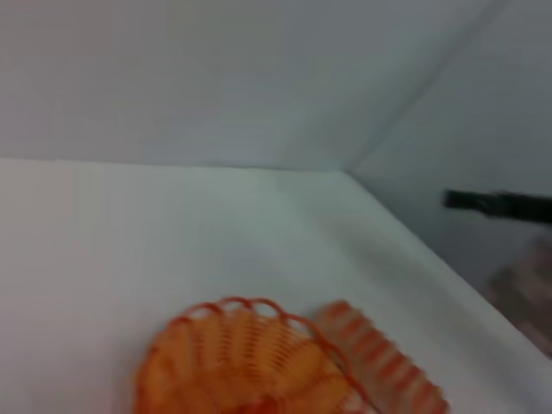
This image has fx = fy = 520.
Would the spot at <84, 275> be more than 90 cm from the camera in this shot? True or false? False.
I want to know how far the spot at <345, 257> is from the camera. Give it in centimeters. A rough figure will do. 64 cm.
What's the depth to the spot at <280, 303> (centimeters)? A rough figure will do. Roughly 48 cm.
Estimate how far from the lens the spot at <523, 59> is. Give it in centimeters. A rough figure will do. Depth: 81 cm.
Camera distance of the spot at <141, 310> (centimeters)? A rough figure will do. Estimated at 37 cm.
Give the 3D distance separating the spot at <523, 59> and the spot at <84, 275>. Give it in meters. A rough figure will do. Just about 0.74 m.
